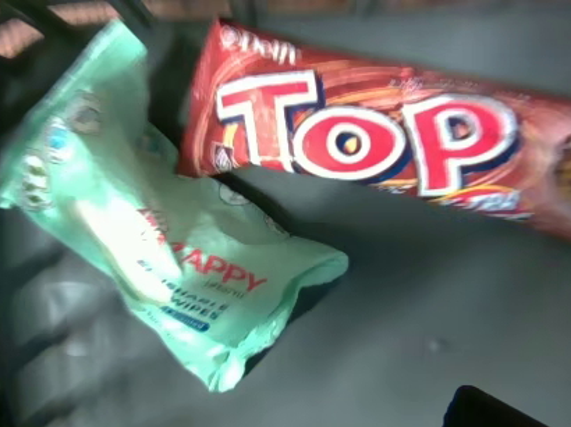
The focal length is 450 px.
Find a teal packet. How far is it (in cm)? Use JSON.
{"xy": [209, 269], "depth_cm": 13.8}
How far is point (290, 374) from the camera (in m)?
0.181
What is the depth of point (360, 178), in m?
0.134
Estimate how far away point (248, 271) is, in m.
0.141
